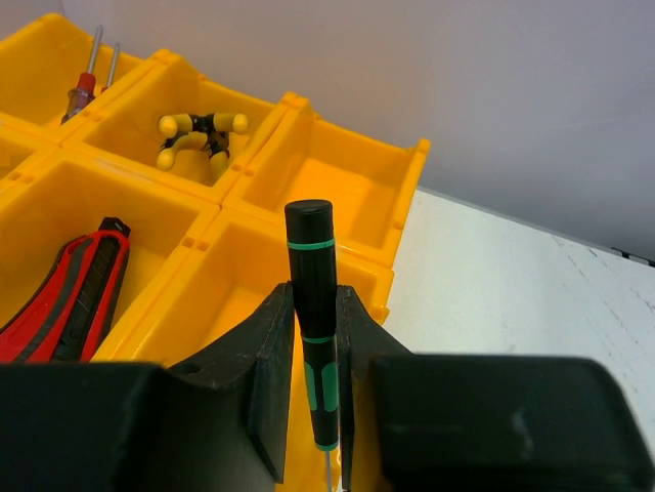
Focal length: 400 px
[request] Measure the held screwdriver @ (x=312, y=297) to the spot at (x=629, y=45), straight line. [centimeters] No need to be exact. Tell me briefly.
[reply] Approximately 33 centimetres.
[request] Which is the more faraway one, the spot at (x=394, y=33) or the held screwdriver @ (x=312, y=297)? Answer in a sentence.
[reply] That's the spot at (x=394, y=33).
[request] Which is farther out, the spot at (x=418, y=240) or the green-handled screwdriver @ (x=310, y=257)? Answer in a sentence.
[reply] That would be the spot at (x=418, y=240).
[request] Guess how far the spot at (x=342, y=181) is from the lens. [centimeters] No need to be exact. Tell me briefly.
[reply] Somewhere near 40 centimetres.
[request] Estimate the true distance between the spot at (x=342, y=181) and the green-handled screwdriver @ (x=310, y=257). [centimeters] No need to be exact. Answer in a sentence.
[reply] That's roughly 27 centimetres.
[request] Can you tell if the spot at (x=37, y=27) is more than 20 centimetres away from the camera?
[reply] Yes.
